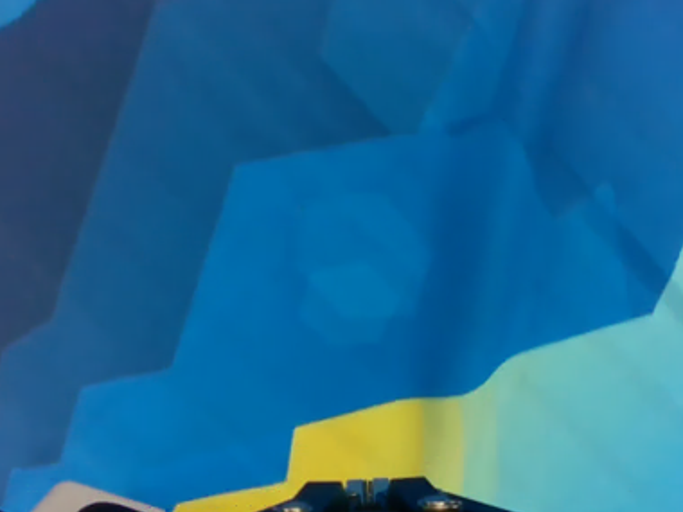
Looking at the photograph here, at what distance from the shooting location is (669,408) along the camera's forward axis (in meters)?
0.373

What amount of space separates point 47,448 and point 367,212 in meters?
0.208

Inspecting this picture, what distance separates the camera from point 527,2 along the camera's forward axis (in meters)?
0.332

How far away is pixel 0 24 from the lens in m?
0.363

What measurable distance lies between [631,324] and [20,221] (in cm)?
28.6

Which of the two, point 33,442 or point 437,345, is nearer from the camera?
point 437,345

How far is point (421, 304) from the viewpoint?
37.4 centimetres

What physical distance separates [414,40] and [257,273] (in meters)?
0.127

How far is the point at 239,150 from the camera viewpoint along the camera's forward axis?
365mm

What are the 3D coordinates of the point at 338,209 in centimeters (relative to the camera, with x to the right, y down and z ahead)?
(-0.1, -2.1, 36.6)

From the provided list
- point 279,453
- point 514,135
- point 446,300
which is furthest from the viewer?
point 279,453

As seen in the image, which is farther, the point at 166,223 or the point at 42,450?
the point at 42,450

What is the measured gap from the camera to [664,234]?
0.350 meters

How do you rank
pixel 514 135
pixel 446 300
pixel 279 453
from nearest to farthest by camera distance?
pixel 514 135 < pixel 446 300 < pixel 279 453

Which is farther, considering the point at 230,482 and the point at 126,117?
the point at 230,482

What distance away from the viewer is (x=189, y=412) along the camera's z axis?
40.6cm

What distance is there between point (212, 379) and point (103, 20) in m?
0.171

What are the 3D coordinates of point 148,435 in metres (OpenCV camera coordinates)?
(-0.097, 0.091, 0.412)

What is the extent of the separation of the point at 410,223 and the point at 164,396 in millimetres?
151

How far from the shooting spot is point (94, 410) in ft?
1.351

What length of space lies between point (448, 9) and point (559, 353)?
16.1 centimetres

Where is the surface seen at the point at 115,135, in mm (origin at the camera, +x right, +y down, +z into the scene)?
(-101, -54, 370)

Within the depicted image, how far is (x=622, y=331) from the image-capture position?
365 mm
